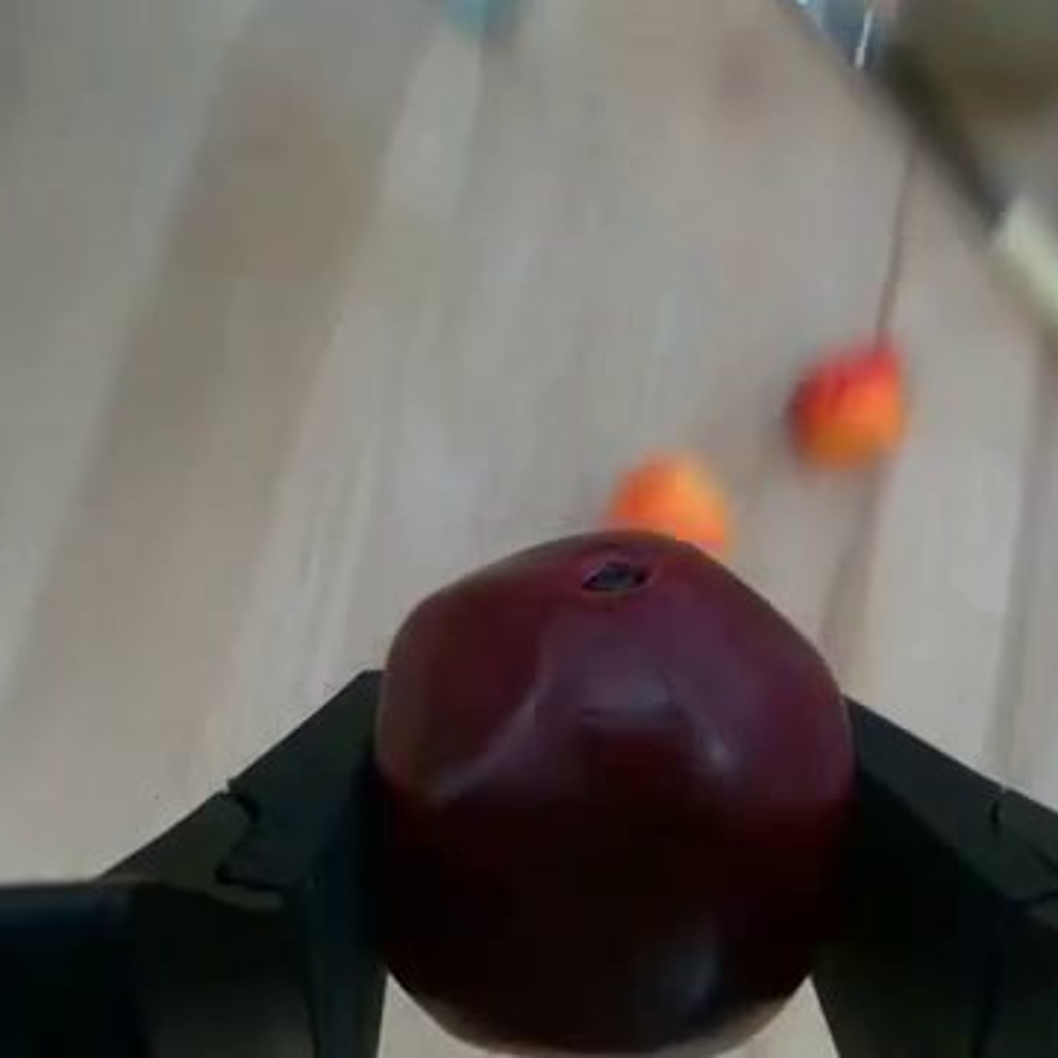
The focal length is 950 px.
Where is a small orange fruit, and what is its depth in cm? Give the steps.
Position in the image: (850, 398)
Endpoints: (840, 350), (856, 467)
Size in pixels = sqrt((856 - 840)^2 + (467 - 350)^2) = 118 px
True size ≈ 3.0 cm
Distance from the camera = focal length * true size / size in pixels = 950 * 3.0 / 118 = 24.2 cm
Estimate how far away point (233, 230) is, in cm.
24.6
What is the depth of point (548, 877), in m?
0.074
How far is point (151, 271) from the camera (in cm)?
24.1
